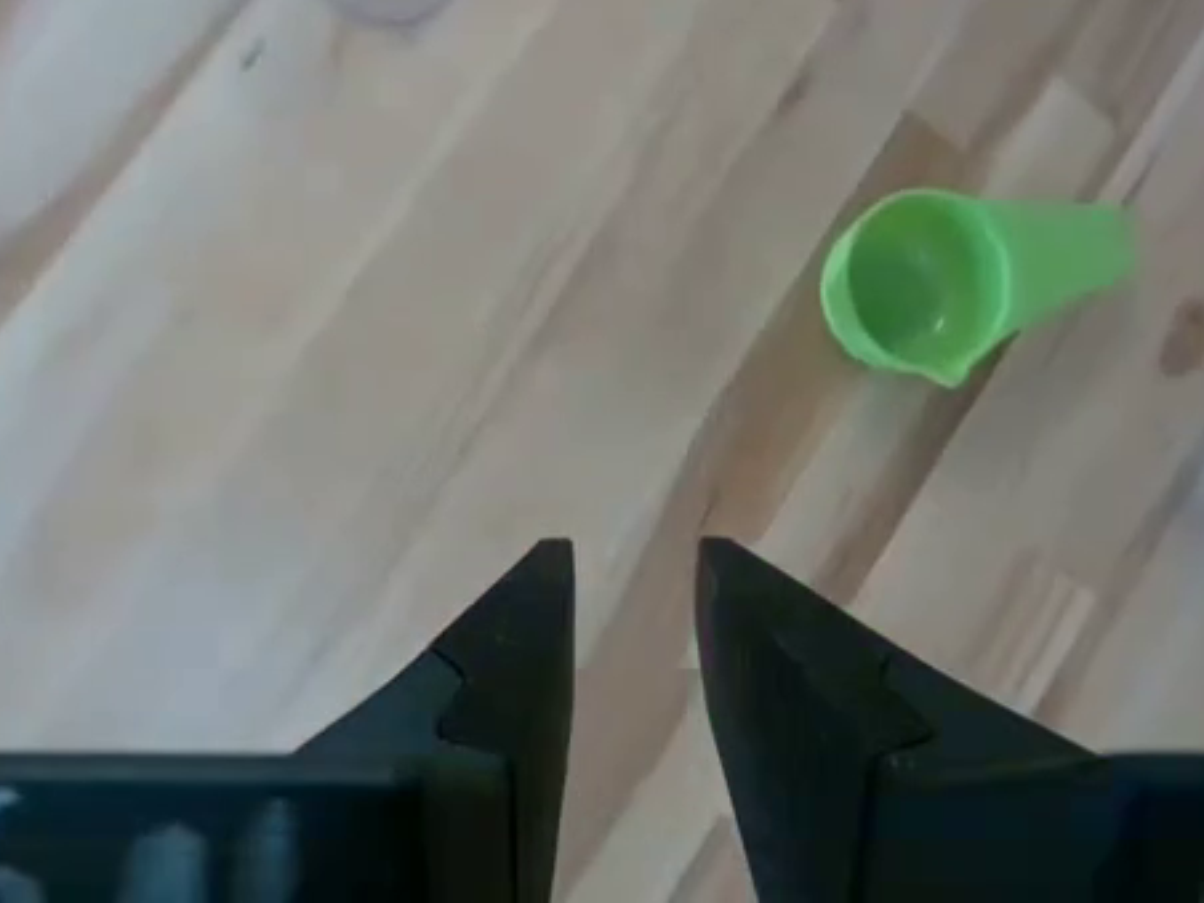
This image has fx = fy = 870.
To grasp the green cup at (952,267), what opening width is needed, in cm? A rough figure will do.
6 cm.

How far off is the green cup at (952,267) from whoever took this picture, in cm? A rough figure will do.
32 cm.

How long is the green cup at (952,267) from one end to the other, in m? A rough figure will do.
0.09 m.

